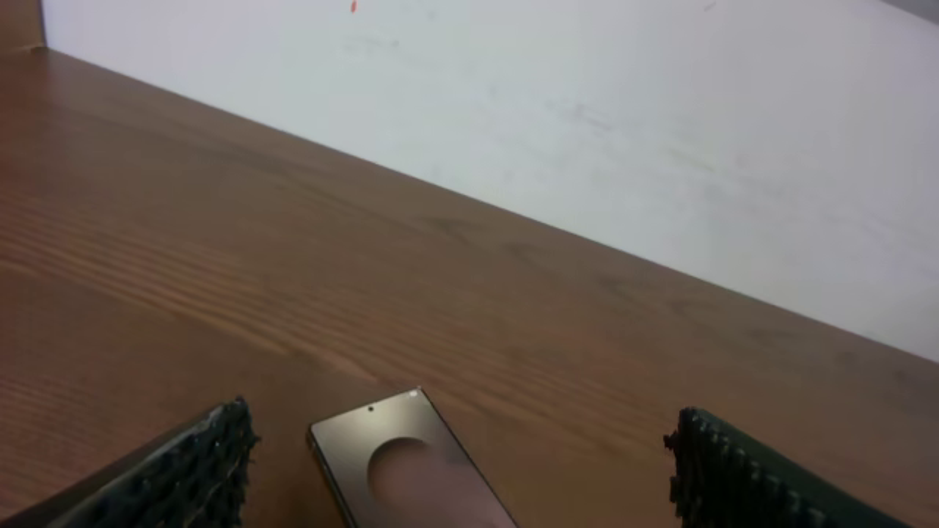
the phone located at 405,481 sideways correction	left: 35 mm
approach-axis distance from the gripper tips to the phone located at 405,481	105 mm
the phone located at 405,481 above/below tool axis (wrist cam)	down: 143 mm
